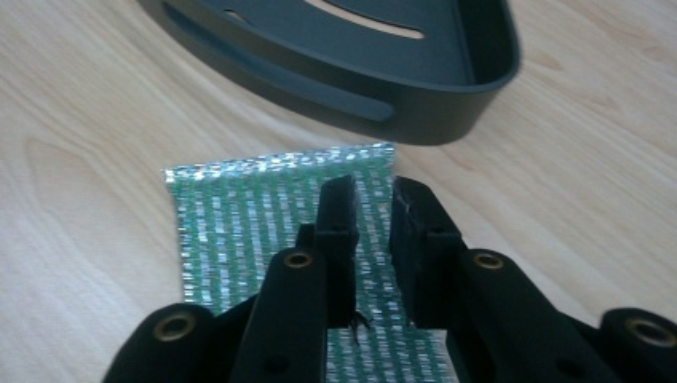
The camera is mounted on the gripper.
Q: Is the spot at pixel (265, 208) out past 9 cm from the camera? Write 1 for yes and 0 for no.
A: 1
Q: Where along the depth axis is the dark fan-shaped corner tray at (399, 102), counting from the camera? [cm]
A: 13.9 cm
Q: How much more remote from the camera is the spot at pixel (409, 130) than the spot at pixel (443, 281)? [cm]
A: 7.9 cm
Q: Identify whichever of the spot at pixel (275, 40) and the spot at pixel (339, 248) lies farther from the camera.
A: the spot at pixel (275, 40)
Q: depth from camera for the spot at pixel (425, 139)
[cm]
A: 16.2 cm
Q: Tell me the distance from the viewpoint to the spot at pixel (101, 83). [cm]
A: 16.2 cm
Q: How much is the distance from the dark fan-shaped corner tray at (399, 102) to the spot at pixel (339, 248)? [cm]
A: 8.3 cm
